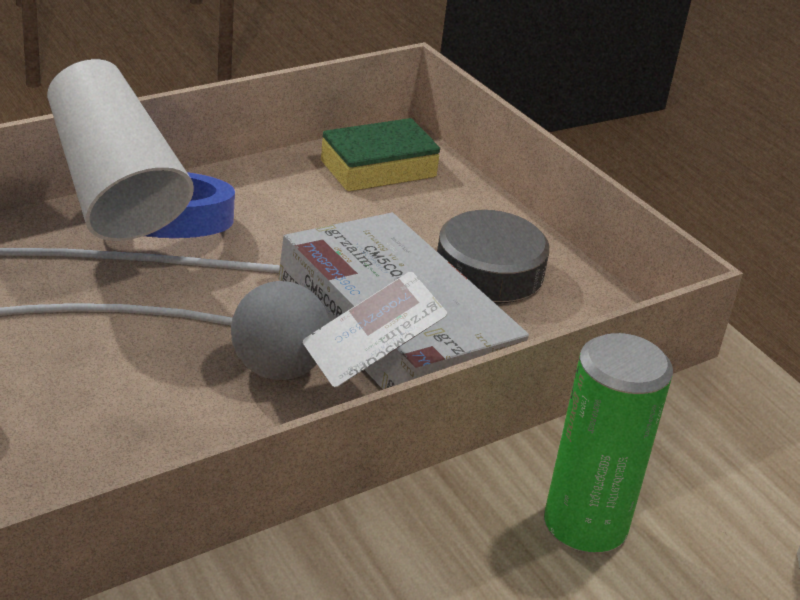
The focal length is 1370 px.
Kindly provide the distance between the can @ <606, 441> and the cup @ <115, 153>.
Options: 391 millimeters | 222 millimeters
391 millimeters
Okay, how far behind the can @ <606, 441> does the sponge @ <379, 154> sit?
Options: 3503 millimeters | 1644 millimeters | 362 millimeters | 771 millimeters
362 millimeters
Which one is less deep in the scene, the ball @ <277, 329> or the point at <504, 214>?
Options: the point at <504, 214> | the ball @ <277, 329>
the ball @ <277, 329>
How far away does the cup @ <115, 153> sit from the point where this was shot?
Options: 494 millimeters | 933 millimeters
933 millimeters
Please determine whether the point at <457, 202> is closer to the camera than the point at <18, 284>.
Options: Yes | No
No
